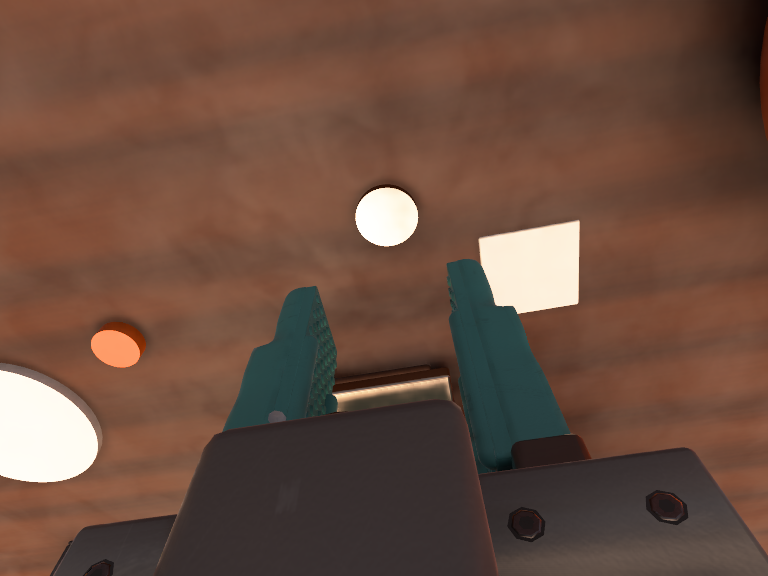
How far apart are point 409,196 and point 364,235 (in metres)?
0.029

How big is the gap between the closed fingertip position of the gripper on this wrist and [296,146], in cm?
10.1

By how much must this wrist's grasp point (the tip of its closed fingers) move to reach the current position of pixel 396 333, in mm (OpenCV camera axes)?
(6, 19, 112)

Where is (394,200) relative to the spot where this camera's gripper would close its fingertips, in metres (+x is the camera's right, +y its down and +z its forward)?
(0.003, -0.048, 0.067)

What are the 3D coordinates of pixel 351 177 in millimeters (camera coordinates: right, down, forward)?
(-15, -52, 224)

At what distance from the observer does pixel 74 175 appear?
0.223 metres

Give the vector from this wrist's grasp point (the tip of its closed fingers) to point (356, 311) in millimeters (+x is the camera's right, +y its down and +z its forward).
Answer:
(-17, 6, 105)

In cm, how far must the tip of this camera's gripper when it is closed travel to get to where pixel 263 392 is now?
5.8

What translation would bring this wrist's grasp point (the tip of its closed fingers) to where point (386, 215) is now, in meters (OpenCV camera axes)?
(0.000, -0.042, 0.071)

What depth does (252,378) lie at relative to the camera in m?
0.117

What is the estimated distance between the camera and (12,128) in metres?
0.212

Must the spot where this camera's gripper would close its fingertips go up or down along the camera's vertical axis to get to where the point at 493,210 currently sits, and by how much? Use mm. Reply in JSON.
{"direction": "up", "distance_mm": 45}

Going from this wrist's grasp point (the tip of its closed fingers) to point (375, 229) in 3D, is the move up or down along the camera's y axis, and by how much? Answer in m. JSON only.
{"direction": "up", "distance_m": 0.036}

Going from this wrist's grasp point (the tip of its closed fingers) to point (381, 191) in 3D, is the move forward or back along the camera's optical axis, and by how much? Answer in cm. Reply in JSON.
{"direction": "forward", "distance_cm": 6.4}

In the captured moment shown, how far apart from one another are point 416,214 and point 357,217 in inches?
1.12

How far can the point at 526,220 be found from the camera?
0.236m

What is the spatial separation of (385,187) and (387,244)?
29mm

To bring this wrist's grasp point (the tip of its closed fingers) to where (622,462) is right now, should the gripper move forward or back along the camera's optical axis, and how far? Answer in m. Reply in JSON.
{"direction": "back", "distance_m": 0.091}

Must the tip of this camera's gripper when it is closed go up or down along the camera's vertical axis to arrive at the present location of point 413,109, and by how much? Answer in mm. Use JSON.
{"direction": "up", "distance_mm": 85}

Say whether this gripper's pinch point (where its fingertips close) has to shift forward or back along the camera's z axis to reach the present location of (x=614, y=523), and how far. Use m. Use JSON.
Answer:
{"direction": "back", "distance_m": 0.098}
